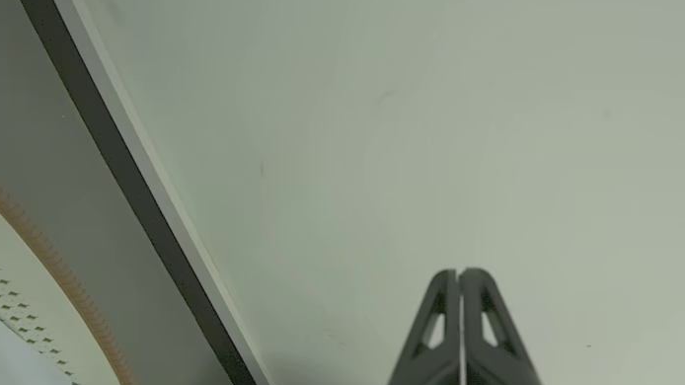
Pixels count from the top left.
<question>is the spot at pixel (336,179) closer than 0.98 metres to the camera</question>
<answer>Yes.</answer>
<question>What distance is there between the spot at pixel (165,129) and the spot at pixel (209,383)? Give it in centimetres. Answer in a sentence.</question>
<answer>The real-world distance between the spot at pixel (165,129) and the spot at pixel (209,383) is approximately 41.5 centimetres.</answer>
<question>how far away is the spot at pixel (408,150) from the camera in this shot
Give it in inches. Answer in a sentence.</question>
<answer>The spot at pixel (408,150) has a depth from the camera of 22.8 inches.</answer>
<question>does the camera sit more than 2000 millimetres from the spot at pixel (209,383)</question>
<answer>No.</answer>
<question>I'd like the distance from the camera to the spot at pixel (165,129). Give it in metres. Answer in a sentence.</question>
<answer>The camera sees the spot at pixel (165,129) at a depth of 0.654 metres.</answer>
